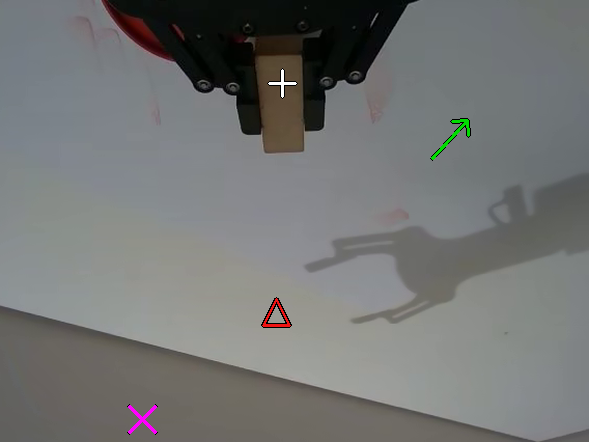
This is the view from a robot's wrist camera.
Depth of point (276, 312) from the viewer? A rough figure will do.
34 centimeters.
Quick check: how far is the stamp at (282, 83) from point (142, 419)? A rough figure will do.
32 centimeters.
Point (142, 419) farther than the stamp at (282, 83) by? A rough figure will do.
20 centimeters.
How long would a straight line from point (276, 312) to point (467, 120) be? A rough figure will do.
21 centimeters.
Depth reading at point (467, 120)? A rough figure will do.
21 centimeters.
